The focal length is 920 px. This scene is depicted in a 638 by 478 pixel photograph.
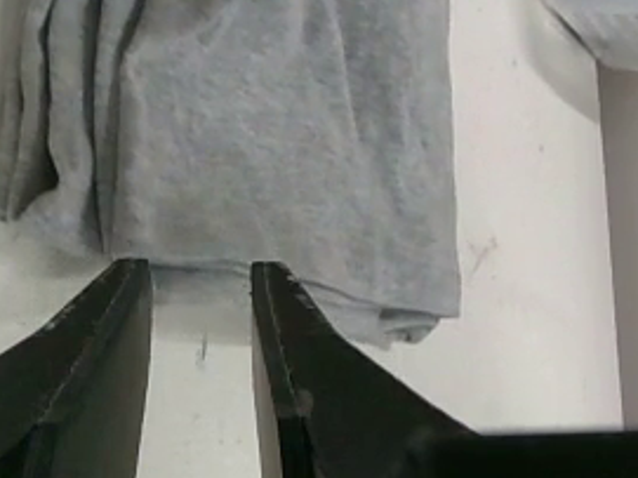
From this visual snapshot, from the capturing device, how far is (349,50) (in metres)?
0.325

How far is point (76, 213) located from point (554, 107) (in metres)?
0.494

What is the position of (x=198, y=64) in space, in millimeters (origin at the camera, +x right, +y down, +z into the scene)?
(-34, -49, 252)

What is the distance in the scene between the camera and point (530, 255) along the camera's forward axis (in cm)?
58.4

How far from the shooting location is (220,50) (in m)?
0.260

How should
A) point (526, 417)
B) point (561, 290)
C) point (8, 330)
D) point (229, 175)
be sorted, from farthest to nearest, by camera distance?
point (561, 290)
point (526, 417)
point (229, 175)
point (8, 330)

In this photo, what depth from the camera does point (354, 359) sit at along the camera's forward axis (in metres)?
0.102

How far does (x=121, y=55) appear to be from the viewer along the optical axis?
0.786 feet

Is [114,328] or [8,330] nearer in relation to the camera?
[114,328]

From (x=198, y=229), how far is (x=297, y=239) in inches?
1.86

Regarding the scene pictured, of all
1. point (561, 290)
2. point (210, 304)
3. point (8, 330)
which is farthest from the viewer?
point (561, 290)

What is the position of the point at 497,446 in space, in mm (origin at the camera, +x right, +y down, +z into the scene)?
(7, 8, 36)

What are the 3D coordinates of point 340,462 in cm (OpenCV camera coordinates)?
(0.1, 1.7, 7.1)

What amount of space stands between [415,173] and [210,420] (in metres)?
0.127

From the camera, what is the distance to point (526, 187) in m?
0.585

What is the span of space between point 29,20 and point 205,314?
10.7cm

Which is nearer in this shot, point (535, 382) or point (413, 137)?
point (413, 137)

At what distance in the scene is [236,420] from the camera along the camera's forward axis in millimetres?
297

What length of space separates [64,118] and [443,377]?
27.0 centimetres

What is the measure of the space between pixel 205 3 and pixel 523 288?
0.361m

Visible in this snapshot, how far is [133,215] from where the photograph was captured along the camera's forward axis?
23.1 cm

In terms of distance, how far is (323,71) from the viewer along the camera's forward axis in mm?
305

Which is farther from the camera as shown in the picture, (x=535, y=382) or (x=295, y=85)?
(x=535, y=382)
